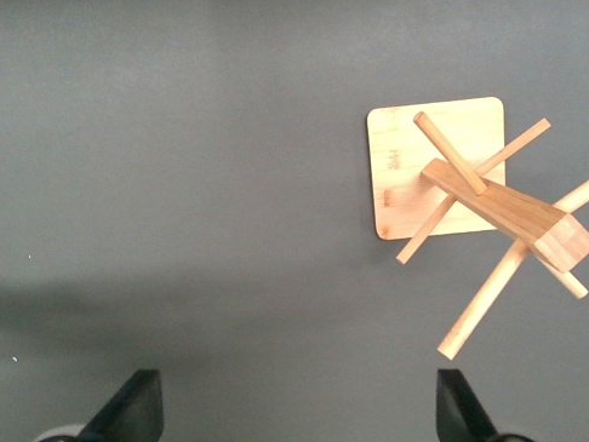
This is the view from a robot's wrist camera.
Find the depth of the point at (x=179, y=65).
[1] 56cm
[2] 28cm
-> [1] 56cm
Estimate how far from the lens the point at (x=501, y=274) is.
[1] 27cm
[2] 49cm
[3] 8cm
[4] 14cm
-> [1] 27cm
How far does the camera sit from the point at (x=241, y=64)?
[1] 187cm
[2] 342cm
[3] 102cm
[4] 56cm
-> [4] 56cm
Does the gap between the lens and the point at (x=439, y=418) exceed 6cm?
[1] Yes
[2] No
-> [1] Yes
